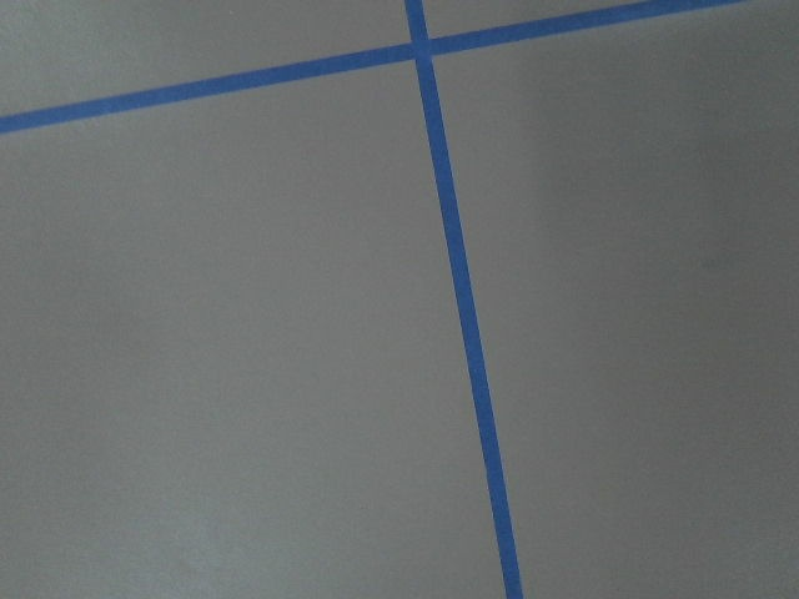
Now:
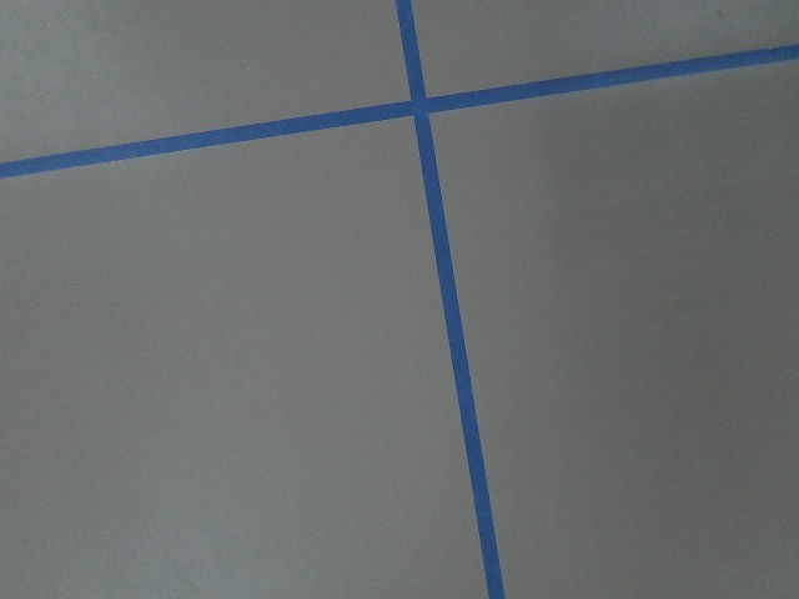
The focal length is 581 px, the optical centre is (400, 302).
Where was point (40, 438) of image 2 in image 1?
[22, 420]
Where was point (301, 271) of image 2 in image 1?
[295, 235]
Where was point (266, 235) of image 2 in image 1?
[255, 196]
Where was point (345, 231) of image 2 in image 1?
[341, 191]
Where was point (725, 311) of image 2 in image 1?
[758, 270]
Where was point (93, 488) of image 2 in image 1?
[80, 471]
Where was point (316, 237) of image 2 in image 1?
[310, 198]
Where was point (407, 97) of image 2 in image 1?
[407, 39]
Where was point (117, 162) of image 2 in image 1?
[90, 120]
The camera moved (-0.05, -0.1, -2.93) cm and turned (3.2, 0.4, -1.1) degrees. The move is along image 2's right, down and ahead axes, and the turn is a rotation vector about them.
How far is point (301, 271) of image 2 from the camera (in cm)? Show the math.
Same point in image 1: (295, 235)
Lens distortion: small
With the camera's turn undone = (295, 235) rotated by (-3.2, -0.4, 1.1) degrees = (292, 266)
Parallax in x = 292 - 301 = -9 px, too small to triangulate
Estimated depth ≈ 37.3 cm
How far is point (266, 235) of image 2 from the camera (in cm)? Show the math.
Same point in image 1: (255, 196)
Lens distortion: small
With the camera's turn undone = (255, 196) rotated by (-3.2, -0.4, 1.1) degrees = (254, 226)
Parallax in x = 254 - 266 = -12 px
Pixels from centre = 254 - 400 = -146 px
Depth = (focal length × move right - pixels from centre × move ahead) / parallax = (581 × (-0.05) - (-146) × (-2.93)) / (-12) = (-29.05 - 427.78) / (-12) = -456.83 / (-12) = 38.1 cm
